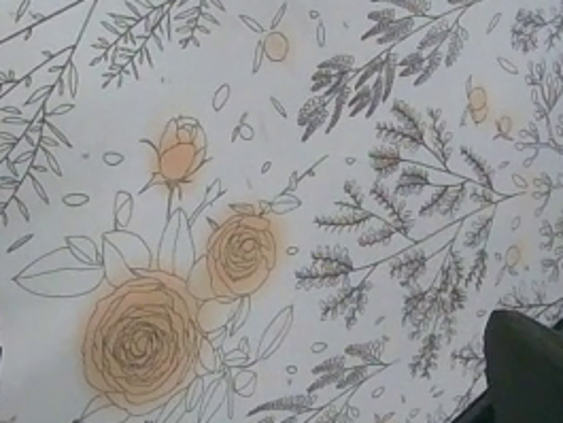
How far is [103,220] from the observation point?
0.747 ft

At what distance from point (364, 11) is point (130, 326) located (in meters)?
0.13

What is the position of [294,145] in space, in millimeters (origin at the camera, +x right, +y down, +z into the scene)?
(4, -21, 267)

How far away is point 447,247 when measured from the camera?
321 mm

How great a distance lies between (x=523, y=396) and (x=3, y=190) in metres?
0.14

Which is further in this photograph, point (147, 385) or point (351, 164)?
point (351, 164)

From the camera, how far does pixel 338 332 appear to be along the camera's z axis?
290 mm

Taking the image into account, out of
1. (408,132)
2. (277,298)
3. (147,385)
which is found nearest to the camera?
(147,385)

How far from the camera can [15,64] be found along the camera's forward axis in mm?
208

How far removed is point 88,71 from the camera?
0.721 ft

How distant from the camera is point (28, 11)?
0.683 feet

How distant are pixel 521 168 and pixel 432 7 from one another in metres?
0.08

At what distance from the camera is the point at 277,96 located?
10.28 inches

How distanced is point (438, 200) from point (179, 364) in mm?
121

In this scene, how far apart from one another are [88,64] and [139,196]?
0.129 feet

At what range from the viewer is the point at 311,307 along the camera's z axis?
0.28 m

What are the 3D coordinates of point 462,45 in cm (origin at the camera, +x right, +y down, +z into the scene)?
(6.7, -6.1, 31.2)

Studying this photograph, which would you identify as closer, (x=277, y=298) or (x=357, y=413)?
(x=277, y=298)

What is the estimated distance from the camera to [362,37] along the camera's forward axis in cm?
28.0

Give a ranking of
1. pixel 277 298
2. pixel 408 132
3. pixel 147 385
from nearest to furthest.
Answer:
pixel 147 385 < pixel 277 298 < pixel 408 132

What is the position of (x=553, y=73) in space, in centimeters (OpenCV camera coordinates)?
(11.3, -5.7, 35.0)

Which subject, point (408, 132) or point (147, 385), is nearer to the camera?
point (147, 385)

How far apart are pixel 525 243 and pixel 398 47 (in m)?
0.11
